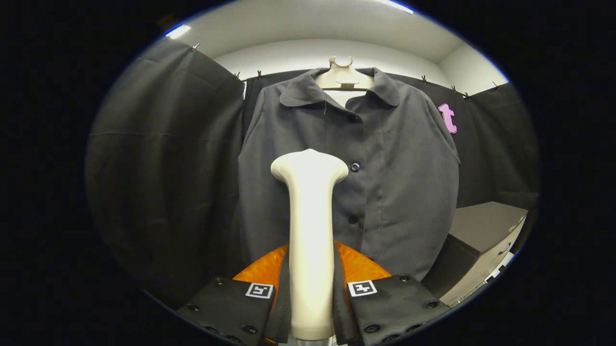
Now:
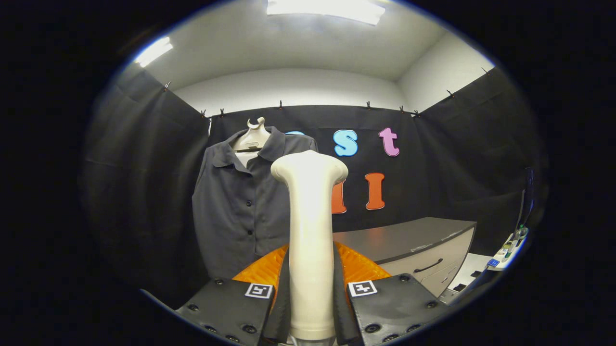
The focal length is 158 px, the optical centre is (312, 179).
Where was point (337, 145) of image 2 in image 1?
hidden
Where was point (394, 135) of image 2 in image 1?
[452, 112]
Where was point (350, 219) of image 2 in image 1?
hidden
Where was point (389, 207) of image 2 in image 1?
hidden
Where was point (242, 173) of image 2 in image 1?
[343, 115]
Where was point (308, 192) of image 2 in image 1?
moved
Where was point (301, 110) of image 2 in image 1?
hidden
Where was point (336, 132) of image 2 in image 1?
hidden
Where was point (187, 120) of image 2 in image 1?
[220, 80]
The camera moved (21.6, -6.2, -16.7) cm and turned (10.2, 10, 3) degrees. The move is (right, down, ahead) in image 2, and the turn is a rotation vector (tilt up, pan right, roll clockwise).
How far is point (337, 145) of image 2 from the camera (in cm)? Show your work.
Match in image 1: hidden, so can't triangulate
Depth by eye ≈ 118.8 cm
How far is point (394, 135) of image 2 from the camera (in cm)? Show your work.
Match in image 1: (452, 112)
Lens distortion: too large to triangulate
Depth by eye ≈ 123.1 cm
